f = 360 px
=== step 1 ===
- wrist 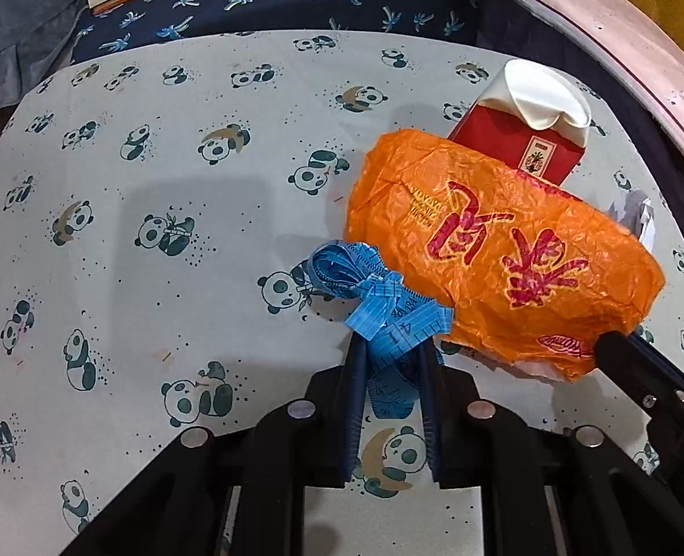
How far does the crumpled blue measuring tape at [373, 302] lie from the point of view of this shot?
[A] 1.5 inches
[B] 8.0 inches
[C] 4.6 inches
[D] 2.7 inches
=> C
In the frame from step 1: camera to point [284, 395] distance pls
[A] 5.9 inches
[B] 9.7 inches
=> A
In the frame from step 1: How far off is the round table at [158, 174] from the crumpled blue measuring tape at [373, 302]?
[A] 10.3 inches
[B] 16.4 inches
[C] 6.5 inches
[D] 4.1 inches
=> C
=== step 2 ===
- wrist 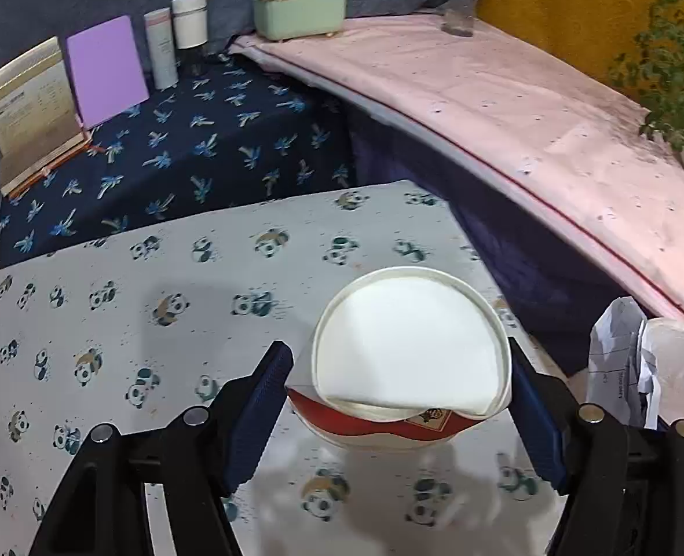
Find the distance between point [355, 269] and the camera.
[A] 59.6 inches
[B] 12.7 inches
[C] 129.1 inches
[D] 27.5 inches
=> B
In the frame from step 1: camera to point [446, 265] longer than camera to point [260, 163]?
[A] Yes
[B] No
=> B
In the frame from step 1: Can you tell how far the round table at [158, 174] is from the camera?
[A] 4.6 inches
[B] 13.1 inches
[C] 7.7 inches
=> C
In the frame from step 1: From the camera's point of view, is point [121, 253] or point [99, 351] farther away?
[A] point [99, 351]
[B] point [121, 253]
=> B
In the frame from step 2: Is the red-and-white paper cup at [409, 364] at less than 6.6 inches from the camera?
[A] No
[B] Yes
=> B
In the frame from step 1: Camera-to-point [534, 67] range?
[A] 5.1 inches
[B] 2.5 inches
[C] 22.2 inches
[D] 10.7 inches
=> A
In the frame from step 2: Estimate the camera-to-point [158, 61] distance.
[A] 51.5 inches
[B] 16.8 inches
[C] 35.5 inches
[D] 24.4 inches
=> D
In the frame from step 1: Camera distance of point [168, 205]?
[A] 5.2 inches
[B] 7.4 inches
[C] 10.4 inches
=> B
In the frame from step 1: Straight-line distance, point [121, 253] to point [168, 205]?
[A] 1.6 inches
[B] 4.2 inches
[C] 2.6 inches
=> A
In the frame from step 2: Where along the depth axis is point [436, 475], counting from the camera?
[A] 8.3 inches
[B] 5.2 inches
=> A
